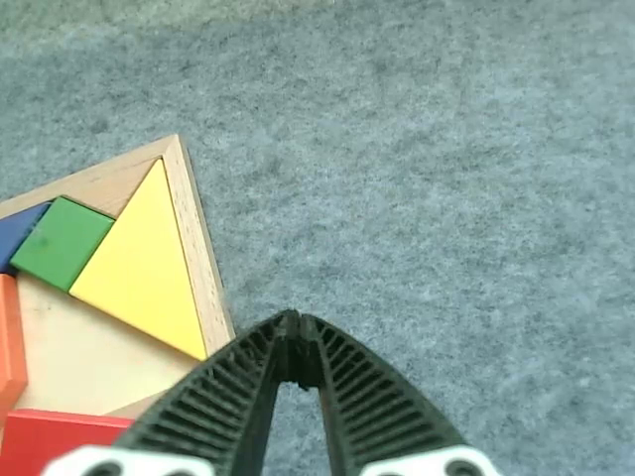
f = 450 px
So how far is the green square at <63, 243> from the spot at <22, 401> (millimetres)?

63 mm

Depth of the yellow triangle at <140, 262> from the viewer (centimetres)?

17.9 cm

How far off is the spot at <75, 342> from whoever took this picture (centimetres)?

17.7 cm

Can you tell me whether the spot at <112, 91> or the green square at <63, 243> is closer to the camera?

The green square at <63, 243>

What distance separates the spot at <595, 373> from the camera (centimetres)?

14.5 cm

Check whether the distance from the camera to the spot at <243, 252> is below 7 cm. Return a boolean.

False

